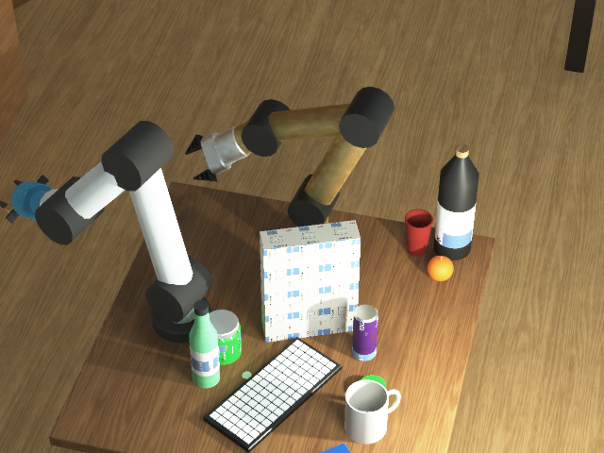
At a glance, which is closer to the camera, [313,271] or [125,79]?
[313,271]

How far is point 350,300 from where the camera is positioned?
3133 millimetres

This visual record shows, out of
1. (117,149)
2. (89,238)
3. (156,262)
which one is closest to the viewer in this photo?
(117,149)

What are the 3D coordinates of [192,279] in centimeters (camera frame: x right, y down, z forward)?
(-24.0, 11.6, 311.8)

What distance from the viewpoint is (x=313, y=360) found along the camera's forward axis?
3.122m

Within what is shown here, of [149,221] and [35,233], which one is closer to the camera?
[149,221]

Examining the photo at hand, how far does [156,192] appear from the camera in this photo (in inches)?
116.40

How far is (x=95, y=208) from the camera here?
2995 millimetres

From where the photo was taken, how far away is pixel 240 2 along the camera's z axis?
5.246 m

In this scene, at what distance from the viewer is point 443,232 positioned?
3317 millimetres

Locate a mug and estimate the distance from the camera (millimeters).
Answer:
(367, 411), 3037 millimeters

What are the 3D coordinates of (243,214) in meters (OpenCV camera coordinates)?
(-0.141, -0.029, 3.478)

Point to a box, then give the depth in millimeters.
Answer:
(309, 279), 3065 millimeters

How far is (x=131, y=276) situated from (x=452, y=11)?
7.498 feet

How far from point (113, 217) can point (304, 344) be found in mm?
1429

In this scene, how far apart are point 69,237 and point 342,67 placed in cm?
213.5

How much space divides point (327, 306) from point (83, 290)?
1.277 meters

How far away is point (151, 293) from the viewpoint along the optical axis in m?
3.121

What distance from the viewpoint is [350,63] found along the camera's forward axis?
16.346 feet
